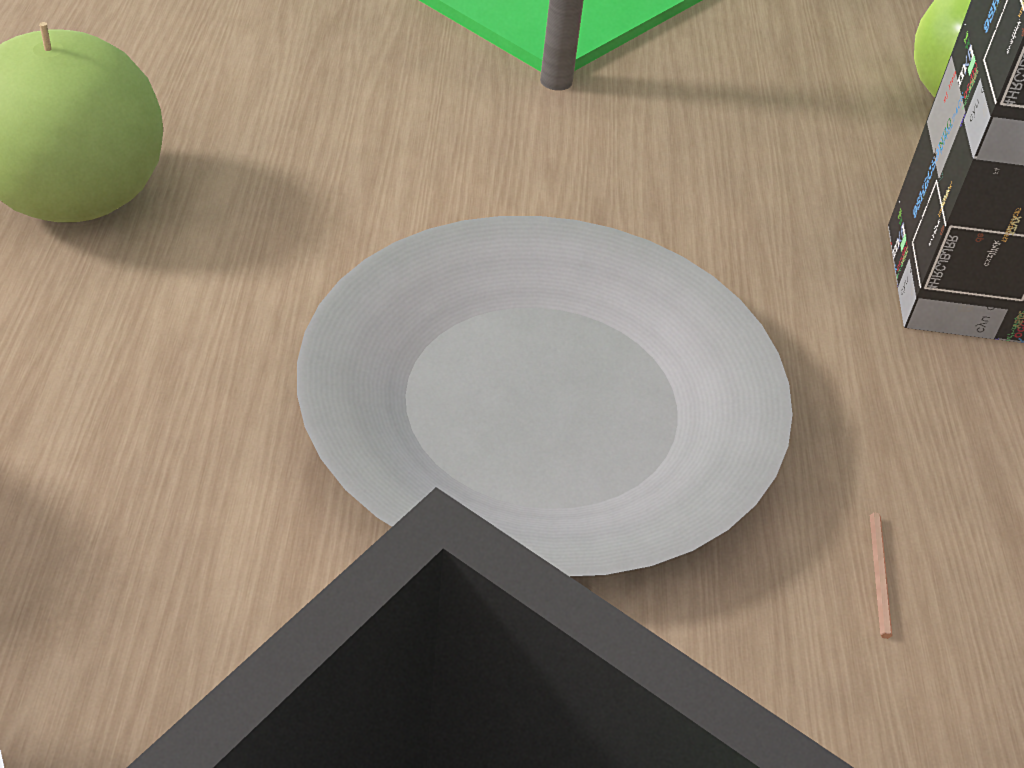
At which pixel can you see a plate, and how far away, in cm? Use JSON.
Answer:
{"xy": [547, 389], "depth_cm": 46.4}

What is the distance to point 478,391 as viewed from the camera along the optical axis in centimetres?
46.1

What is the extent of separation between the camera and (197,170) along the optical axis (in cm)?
53.8

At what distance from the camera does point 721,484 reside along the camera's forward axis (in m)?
0.427

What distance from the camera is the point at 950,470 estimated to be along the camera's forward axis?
0.459 meters

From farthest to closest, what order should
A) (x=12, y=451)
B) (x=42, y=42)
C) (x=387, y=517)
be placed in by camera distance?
(x=42, y=42) → (x=12, y=451) → (x=387, y=517)

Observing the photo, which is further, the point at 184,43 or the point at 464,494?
the point at 184,43

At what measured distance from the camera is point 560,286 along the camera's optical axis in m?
0.496

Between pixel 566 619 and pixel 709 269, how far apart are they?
33.9 cm

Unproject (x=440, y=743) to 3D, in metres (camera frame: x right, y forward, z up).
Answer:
(-0.013, 0.249, -0.067)

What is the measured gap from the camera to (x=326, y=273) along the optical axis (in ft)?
1.647

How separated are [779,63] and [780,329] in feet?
0.611

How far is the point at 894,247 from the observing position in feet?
1.755

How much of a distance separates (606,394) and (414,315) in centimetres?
7.5

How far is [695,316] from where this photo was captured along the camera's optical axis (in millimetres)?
483

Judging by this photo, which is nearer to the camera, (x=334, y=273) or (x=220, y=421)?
(x=220, y=421)

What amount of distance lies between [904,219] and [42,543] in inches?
13.45

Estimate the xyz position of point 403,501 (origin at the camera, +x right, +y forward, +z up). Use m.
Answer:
(-0.034, 0.411, -0.036)
